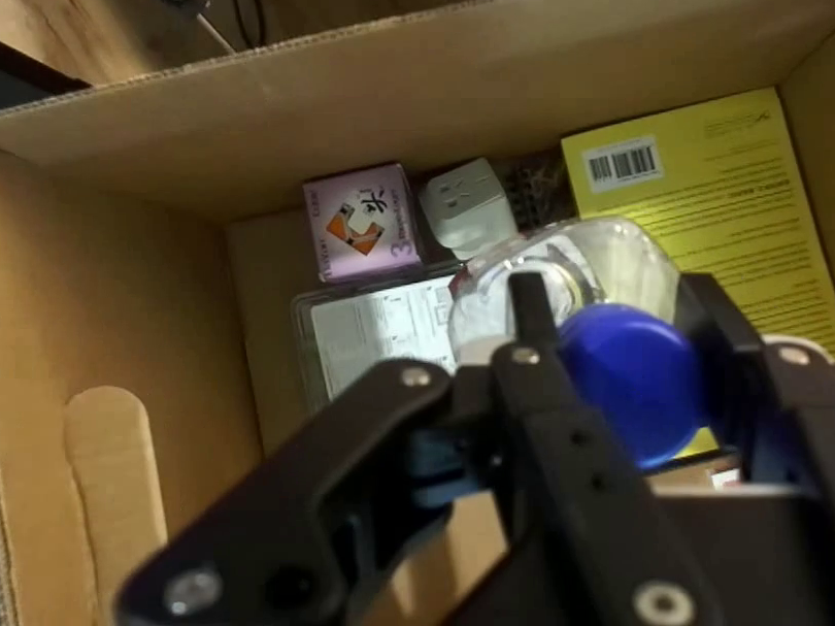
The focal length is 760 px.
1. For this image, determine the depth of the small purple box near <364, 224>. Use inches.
18.0 in
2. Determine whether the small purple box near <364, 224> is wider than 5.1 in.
Nope
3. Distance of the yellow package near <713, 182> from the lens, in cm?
47.2 cm
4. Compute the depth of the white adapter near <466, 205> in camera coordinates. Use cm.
46.4 cm
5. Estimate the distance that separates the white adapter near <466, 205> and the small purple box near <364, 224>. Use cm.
6.3 cm
